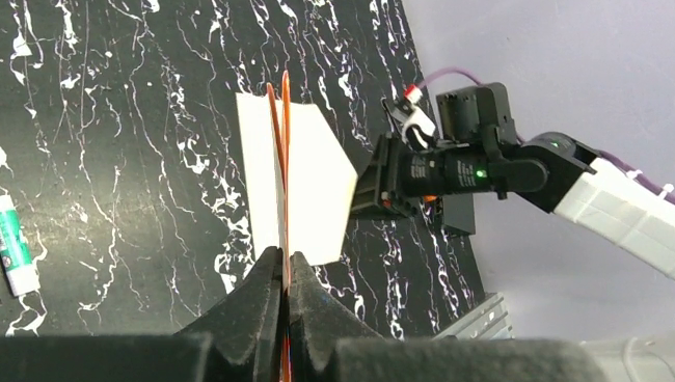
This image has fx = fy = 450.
How far from the camera would you say the green-and-white glue stick at 9,243 is (inches)? Format: JSON
Answer: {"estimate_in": 12.9}
Quick one: depth of the spot at pixel 368,60 (inches)? Format: JSON
Answer: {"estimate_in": 30.2}
Taking the spot at pixel 260,283 as the reference, how far behind it is the spot at pixel 629,372 in depth (inches)? Format: JSON
Answer: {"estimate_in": 14.8}
